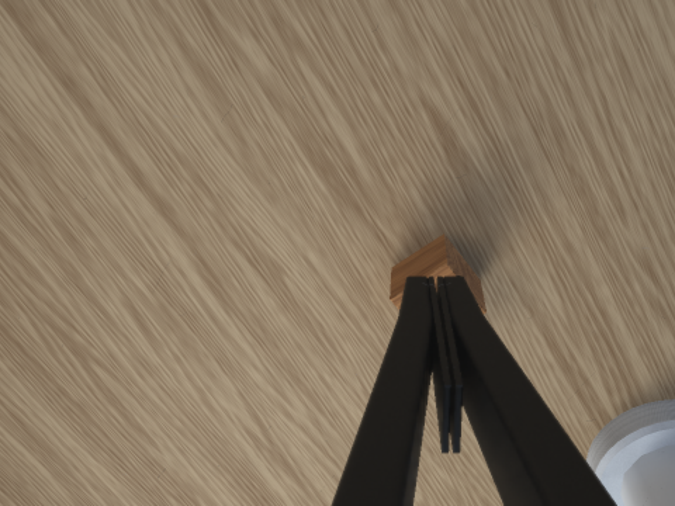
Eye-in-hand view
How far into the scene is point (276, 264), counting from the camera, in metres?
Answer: 0.358 m
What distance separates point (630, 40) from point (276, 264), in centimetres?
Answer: 20.2 cm
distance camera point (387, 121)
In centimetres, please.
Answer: 31.8 cm
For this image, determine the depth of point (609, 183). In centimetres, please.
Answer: 32.0 cm
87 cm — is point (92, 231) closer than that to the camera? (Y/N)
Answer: Y
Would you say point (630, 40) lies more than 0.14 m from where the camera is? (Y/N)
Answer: Y
